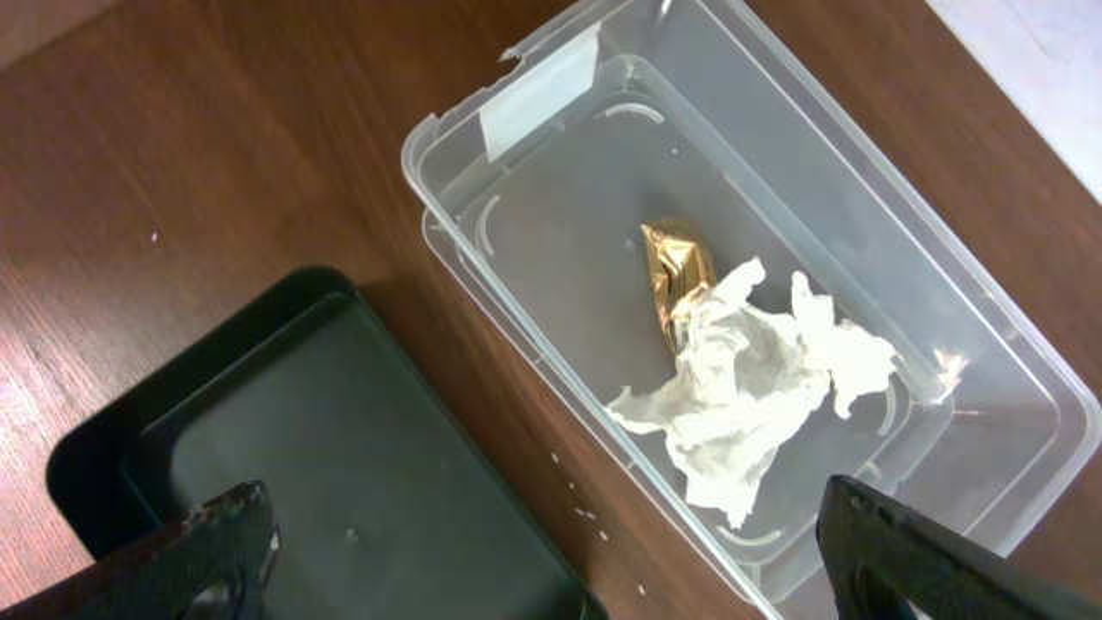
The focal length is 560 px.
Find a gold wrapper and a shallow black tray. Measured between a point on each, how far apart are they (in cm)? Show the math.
Gold wrapper: pixel (679, 259), depth ~ 33.1 cm
Shallow black tray: pixel (297, 405), depth ~ 33.6 cm
Offset in the image plane ~ 24.5 cm
Depth offset = 33.6 - 33.1 = 0.5 cm
Straight-line distance = sqrt(offset in the image plane**2 + depth offset**2) = sqrt(24.5**2 + 0.5**2) = 24.5 cm
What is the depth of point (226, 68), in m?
0.36
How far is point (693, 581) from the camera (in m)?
0.34
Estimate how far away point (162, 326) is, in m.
0.34
